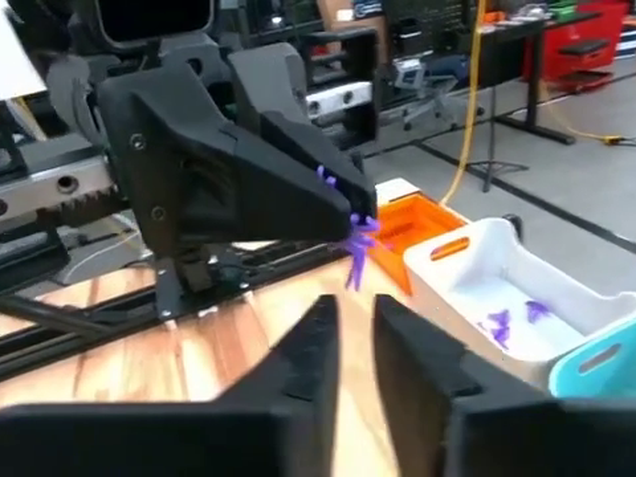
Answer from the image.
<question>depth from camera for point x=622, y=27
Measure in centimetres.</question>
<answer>approx. 354.2 cm</answer>
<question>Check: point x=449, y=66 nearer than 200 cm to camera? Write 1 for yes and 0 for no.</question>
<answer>0</answer>
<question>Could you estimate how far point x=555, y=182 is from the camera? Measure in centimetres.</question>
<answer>approx. 241.4 cm</answer>
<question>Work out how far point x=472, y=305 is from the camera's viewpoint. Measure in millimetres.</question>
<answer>approx. 502 mm</answer>
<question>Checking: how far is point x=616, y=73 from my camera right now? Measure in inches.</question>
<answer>approx. 148.0 in</answer>
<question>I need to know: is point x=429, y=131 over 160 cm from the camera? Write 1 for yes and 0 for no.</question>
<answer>1</answer>
